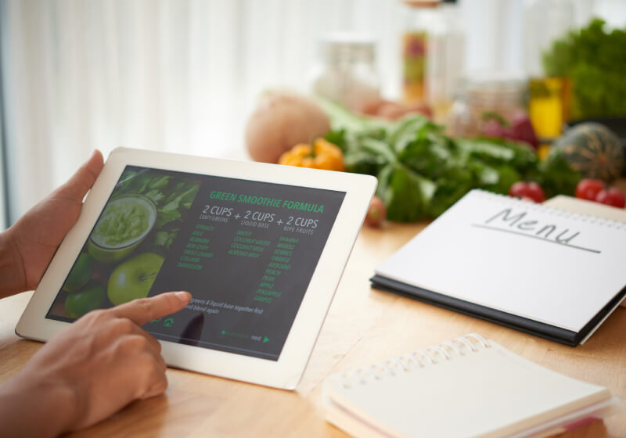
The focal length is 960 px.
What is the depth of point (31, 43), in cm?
128.8
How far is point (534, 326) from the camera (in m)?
0.751
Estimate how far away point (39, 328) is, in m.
0.734
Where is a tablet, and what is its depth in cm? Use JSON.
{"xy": [210, 255], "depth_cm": 74.2}
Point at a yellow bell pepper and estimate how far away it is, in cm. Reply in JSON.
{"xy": [314, 156], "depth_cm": 110.1}
